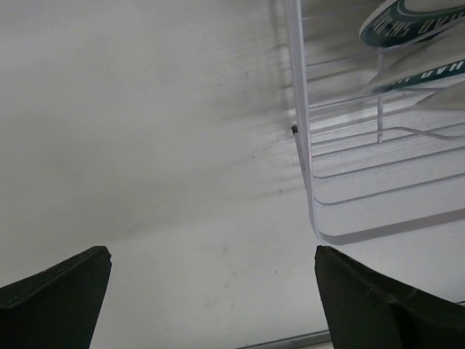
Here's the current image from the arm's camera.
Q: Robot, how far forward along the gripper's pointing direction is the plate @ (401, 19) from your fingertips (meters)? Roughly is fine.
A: About 0.14 m
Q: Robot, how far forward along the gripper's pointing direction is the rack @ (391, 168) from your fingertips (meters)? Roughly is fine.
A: About 0.15 m
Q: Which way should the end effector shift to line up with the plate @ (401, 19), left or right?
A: Right
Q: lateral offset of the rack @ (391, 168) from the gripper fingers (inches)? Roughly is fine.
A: 6 in to the right
